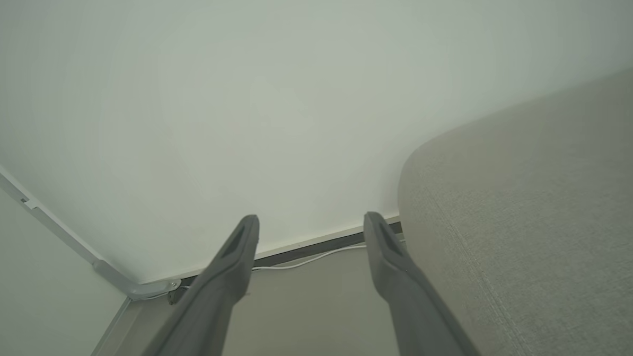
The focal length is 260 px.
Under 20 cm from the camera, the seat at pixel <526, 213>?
no
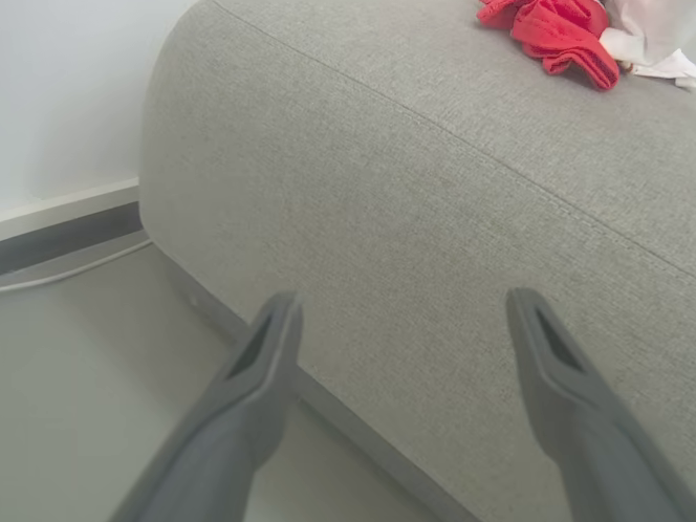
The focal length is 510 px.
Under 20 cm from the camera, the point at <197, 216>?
no
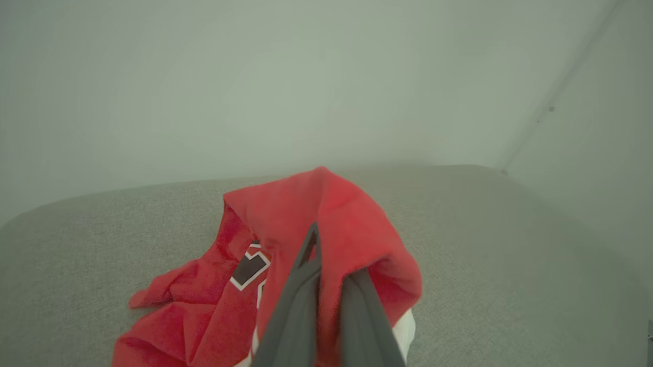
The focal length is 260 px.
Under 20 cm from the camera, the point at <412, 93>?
no
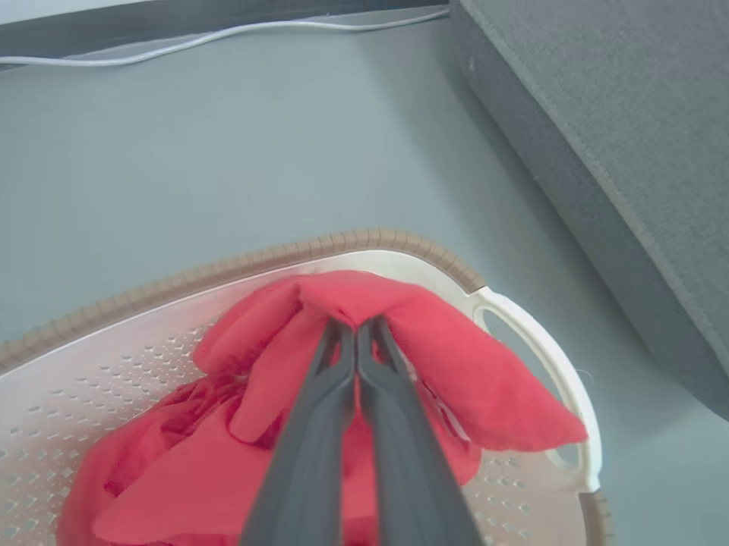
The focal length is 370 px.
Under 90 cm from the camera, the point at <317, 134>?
yes
